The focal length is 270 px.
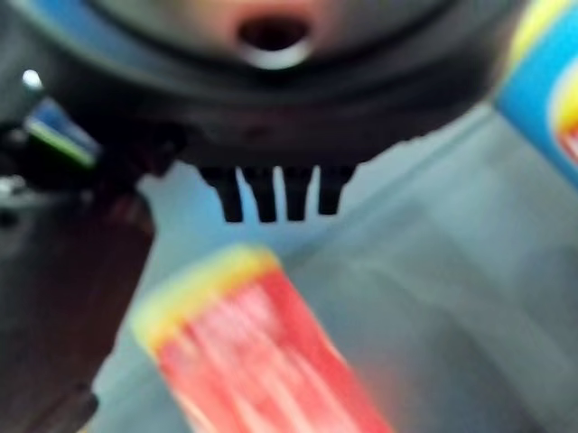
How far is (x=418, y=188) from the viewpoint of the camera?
25.2 cm

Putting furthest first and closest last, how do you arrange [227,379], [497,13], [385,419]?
[385,419] > [227,379] > [497,13]

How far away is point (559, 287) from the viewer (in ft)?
0.68

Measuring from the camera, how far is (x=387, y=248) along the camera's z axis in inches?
9.69

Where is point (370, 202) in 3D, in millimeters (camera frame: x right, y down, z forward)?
(80, -23, 260)

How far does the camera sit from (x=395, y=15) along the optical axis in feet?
0.14

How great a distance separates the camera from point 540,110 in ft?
0.43

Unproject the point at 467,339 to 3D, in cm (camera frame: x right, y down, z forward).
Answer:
(14.2, 8.9, 21.4)

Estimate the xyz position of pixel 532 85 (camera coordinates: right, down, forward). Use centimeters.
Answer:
(11.7, -6.8, 12.8)

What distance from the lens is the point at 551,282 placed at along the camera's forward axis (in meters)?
0.21

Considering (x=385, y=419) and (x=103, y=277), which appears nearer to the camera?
(x=103, y=277)

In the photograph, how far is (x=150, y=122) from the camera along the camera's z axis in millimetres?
58

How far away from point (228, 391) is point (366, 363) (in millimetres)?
152

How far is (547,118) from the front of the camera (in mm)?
130

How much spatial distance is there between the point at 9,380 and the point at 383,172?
0.27 metres

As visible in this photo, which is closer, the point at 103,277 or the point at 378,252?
the point at 103,277

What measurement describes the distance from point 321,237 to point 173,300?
168 mm

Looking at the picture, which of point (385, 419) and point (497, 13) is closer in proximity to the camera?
point (497, 13)

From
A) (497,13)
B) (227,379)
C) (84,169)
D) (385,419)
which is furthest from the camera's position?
(385,419)

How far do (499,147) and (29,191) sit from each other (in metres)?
0.32

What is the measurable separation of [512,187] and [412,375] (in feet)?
0.59

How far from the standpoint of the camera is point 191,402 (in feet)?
0.37
